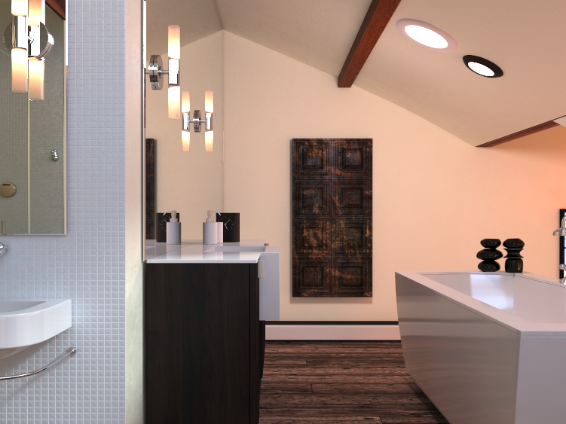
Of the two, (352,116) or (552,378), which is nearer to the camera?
(552,378)

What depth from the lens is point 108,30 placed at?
1.97m

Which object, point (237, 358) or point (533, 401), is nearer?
point (533, 401)

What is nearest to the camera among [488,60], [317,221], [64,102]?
[64,102]

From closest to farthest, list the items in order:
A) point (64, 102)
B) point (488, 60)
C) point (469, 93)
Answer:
point (64, 102) < point (488, 60) < point (469, 93)

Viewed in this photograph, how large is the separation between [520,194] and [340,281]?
1623mm

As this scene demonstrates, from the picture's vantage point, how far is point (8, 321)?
64.3 inches

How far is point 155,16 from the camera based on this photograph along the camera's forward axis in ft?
7.87

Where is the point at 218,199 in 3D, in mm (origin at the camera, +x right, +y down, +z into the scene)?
(-480, -95, 4992)

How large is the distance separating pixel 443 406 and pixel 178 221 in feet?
4.77

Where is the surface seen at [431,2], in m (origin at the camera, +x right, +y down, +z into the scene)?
(0.71, -1.00, 3.23)

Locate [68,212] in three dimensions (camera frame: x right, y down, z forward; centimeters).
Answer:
(-63, 0, 195)

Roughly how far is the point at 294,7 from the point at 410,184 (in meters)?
1.90

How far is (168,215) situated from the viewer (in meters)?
2.65

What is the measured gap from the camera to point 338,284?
5.38 m

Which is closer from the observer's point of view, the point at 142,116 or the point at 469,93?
the point at 142,116

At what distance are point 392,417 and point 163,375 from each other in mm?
1508

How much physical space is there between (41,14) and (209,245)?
1557 millimetres

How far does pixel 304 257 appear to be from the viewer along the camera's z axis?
5.36 m

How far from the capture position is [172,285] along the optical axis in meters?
2.20

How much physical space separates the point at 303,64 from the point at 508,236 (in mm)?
2174

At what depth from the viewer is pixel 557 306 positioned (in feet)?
11.1

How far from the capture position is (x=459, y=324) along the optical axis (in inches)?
104
